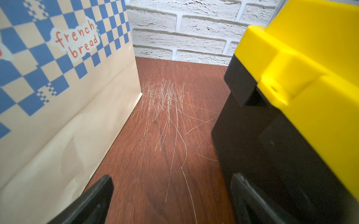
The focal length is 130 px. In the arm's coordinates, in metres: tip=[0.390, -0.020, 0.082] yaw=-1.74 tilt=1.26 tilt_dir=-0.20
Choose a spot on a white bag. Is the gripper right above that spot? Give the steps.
White bag: at (58, 97)
Where the gripper would land: (169, 204)
Gap right in the picture ≈ -0.101 m
Gap up in the picture ≈ 0.049 m
Picture right, in the arm's axes = (cos(yaw), sin(yaw)) = (cos(-1.74), sin(-1.74)) = (-0.168, -0.986)
Picture up, in the arm's axes = (-sin(yaw), cos(yaw)) = (0.986, -0.168)
Move = gap right * picture right + gap up * picture up = -0.101 * (-0.168, -0.986) + 0.049 * (0.986, -0.168) = (0.065, 0.091) m
Goal = tip + move = (0.390, -0.020) + (0.065, 0.091) = (0.455, 0.071) m
Distance to move = sqrt(0.065^2 + 0.091^2) = 0.112 m
Lined up (within 0.02 m)? 0.112 >= 0.02, so no
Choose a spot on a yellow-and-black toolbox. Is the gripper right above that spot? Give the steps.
Yellow-and-black toolbox: at (291, 97)
Where the gripper would land: (169, 204)
Gap right in the picture ≈ 0.067 m
Gap up in the picture ≈ 0.029 m
Picture right, in the arm's axes = (cos(yaw), sin(yaw)) = (cos(-1.74), sin(-1.74)) = (-0.168, -0.986)
Picture up, in the arm's axes = (-sin(yaw), cos(yaw)) = (0.986, -0.168)
Move = gap right * picture right + gap up * picture up = 0.067 * (-0.168, -0.986) + 0.029 * (0.986, -0.168) = (0.017, -0.071) m
Goal = tip + move = (0.390, -0.020) + (0.017, -0.071) = (0.407, -0.091) m
Distance to move = sqrt(0.017^2 + (-0.071)^2) = 0.073 m
Lined up (within 0.02 m)? 0.073 >= 0.02, so no
